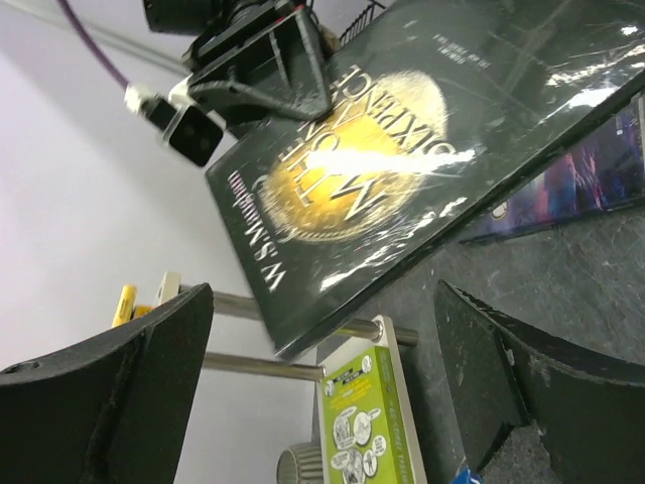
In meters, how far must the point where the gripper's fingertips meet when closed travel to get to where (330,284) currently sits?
0.030

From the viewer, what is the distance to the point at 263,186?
0.749 feet

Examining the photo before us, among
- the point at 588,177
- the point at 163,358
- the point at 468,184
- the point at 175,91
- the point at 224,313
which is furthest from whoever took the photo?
the point at 224,313

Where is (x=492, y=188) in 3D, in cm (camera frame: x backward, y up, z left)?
(-16.0, 2.3, -6.7)

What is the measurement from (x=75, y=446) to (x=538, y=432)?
3.39 inches

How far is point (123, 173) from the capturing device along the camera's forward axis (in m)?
0.793

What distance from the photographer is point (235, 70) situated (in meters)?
0.269

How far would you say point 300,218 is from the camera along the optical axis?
20.4cm

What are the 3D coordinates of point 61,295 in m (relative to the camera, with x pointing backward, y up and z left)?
(-0.665, -0.089, 0.453)

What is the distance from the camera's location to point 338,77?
9.27 inches

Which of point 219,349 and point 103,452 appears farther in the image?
point 219,349

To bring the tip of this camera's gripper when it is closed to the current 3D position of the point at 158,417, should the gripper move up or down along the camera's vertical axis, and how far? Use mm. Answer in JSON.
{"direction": "down", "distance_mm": 27}

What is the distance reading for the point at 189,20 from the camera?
0.313 meters

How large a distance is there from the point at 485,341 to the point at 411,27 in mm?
191

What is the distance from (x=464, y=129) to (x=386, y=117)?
4.3cm

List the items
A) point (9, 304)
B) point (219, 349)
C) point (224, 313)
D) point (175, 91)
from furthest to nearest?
point (219, 349) > point (9, 304) > point (224, 313) > point (175, 91)

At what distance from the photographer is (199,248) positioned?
0.813 meters

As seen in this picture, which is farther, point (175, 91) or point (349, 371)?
point (349, 371)

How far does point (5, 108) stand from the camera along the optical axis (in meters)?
0.730

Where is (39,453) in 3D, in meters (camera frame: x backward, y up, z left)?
(-0.061, -0.033, 0.045)

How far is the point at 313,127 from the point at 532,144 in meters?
0.117

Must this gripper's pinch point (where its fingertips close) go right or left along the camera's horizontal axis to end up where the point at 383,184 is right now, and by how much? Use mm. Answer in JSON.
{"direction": "right", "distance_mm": 28}

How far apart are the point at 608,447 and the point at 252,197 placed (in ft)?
0.653

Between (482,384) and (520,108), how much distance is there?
12.1cm

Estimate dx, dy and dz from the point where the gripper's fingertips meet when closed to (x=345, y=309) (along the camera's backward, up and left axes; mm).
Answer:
(-24, -10, -9)

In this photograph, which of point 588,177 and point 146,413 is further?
point 588,177

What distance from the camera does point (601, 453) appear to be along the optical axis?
61 mm
